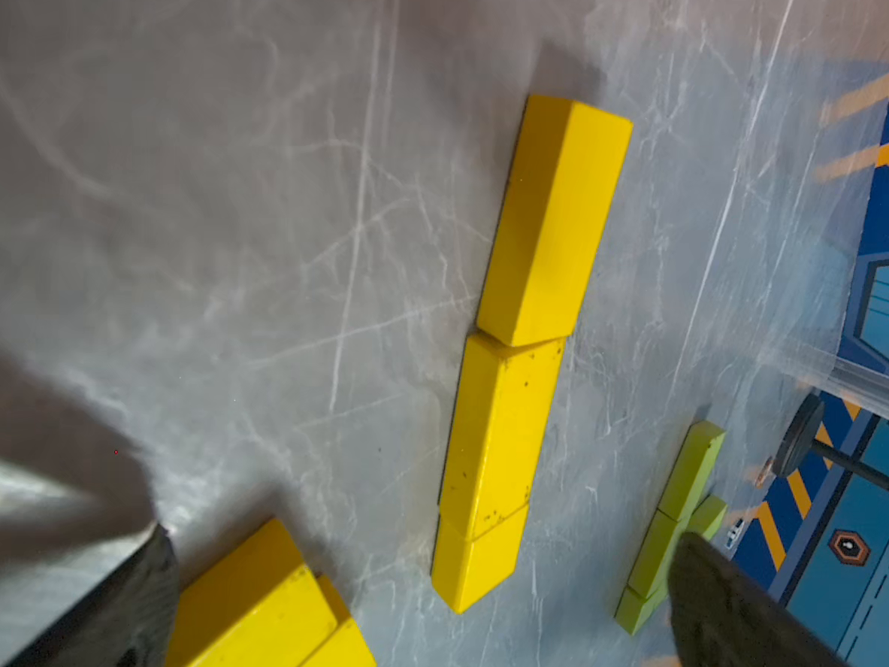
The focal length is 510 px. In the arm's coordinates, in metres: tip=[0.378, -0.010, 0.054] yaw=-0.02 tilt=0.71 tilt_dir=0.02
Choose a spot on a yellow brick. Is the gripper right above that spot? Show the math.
Yellow brick: at (256, 617)
Where the gripper would land: (325, 446)
Gap right in the picture ≈ -0.026 m
Gap up in the picture ≈ -0.020 m
Picture right, in the arm's axes = (cos(yaw), sin(yaw)) = (cos(-0.02), sin(-0.02)) = (1.000, -0.020)
Picture up, in the arm's axes = (-sin(yaw), cos(yaw)) = (0.020, 1.000)
Move = gap right · picture right + gap up · picture up = -0.026 · (1.000, -0.020) + (-0.020) · (0.020, 1.000) = (-0.026, -0.019) m
Target = tip + move = (0.378, -0.010) + (-0.026, -0.019) = (0.352, -0.029) m
Length of the move = √((-0.026)² + (-0.019)²) = 0.032 m
Lined up (within 0.02 m)? 0.032 ≥ 0.02, so no
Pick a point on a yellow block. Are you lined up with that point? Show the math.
Yellow block: at (572, 144)
Where the gripper would land: (325, 446)
Gap right in the picture ≈ 0.065 m
Gap up in the picture ≈ 0.060 m
Picture right, in the arm's axes = (cos(yaw), sin(yaw)) = (cos(-0.02), sin(-0.02)) = (1.000, -0.020)
Picture up, in the arm's axes = (-sin(yaw), cos(yaw)) = (0.020, 1.000)
Move = gap right · picture right + gap up · picture up = 0.065 · (1.000, -0.020) + 0.060 · (0.020, 1.000) = (0.066, 0.059) m
Target = tip + move = (0.378, -0.010) + (0.066, 0.059) = (0.444, 0.049) m
Length of the move = √(0.066² + 0.059²) = 0.089 m
Lined up (within 0.02 m)? 0.089 ≥ 0.02, so no
